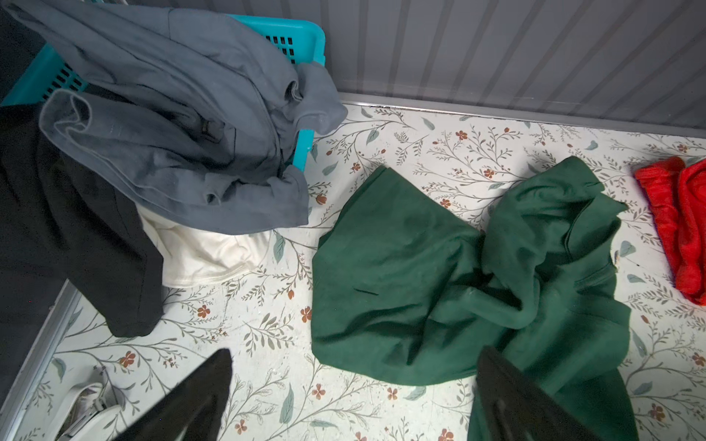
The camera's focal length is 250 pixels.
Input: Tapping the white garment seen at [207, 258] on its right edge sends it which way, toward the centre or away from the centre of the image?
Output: Away from the centre
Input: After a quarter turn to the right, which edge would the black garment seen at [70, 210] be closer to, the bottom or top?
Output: Top
